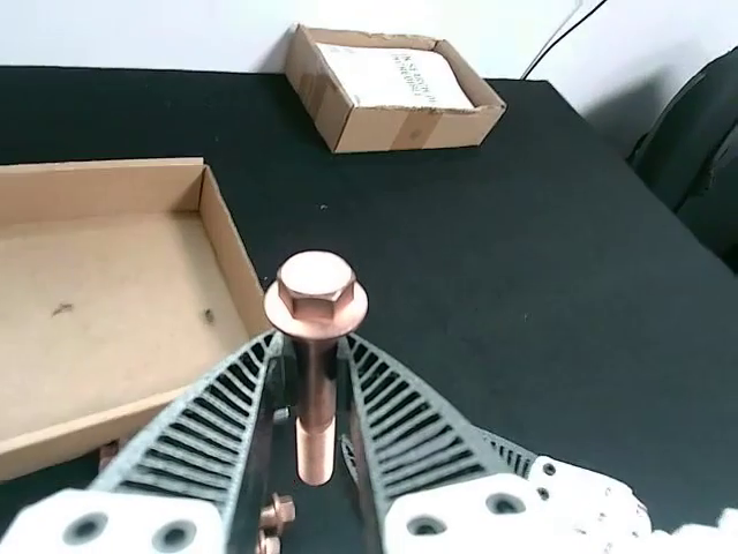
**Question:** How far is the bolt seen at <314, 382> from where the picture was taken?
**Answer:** 12.3cm.

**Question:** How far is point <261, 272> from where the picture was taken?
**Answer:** 36.4cm.

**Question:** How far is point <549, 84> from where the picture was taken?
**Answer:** 80.9cm.

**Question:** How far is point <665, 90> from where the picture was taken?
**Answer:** 92.0cm.

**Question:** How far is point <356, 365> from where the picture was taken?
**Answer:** 11.1cm.

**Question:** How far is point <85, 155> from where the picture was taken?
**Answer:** 36.8cm.

